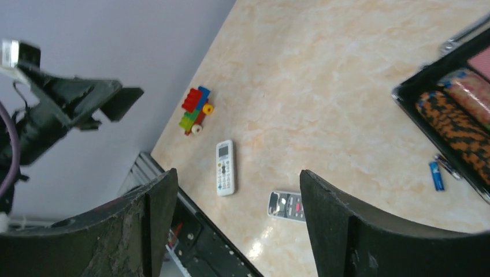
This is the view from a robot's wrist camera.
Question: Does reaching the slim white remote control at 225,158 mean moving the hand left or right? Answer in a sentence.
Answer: In this image, the slim white remote control at 225,158 sits on the gripper's left.

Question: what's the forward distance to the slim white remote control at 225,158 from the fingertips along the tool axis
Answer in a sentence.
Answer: Projected onto the approach axis, the distance from the fingertips to the slim white remote control at 225,158 comes to 10.6 in.

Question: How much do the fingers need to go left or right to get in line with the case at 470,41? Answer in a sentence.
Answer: Lining my fingers up with the case takes a sideways move of 13.1 in to the right.

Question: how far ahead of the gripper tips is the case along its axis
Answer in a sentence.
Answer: The along-axis distance from the fingertips to the case works out to 10.3 in.

